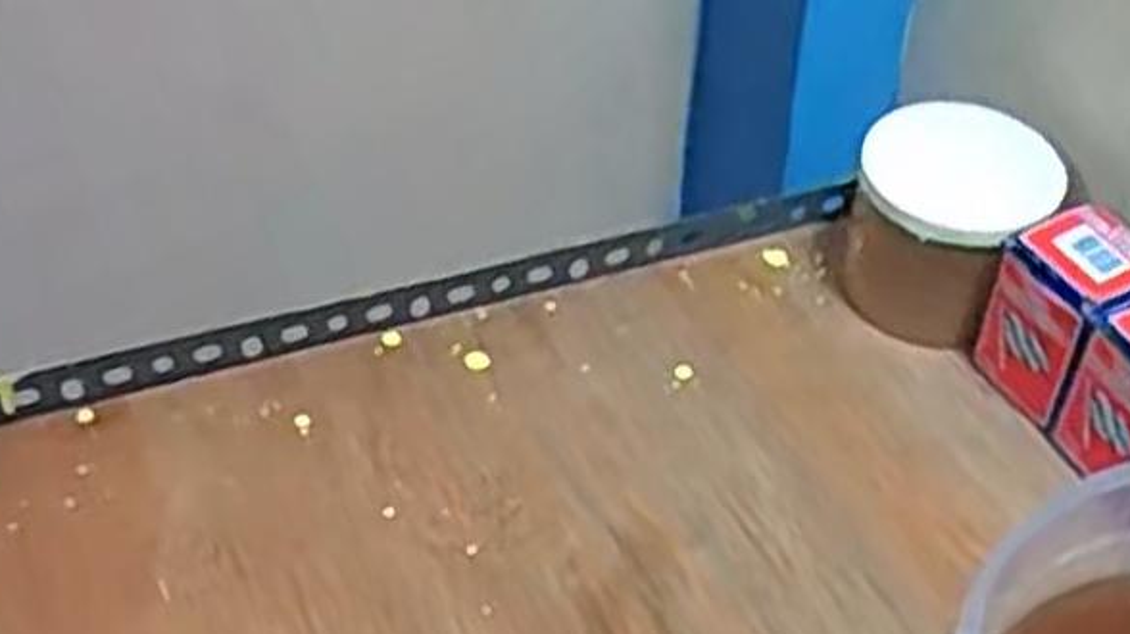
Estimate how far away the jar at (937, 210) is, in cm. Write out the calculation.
Opposite edges: (1006, 112), (863, 319)
Actual size ≈ 11.2 cm
Size in the image = √((1006 - 863)² + (319 - 112)²) = 252 px
Focal length ≈ 1470 px
Depth = focal length · actual size / size in the image = 1470 · 11.2 / 252 = 65.3 cm
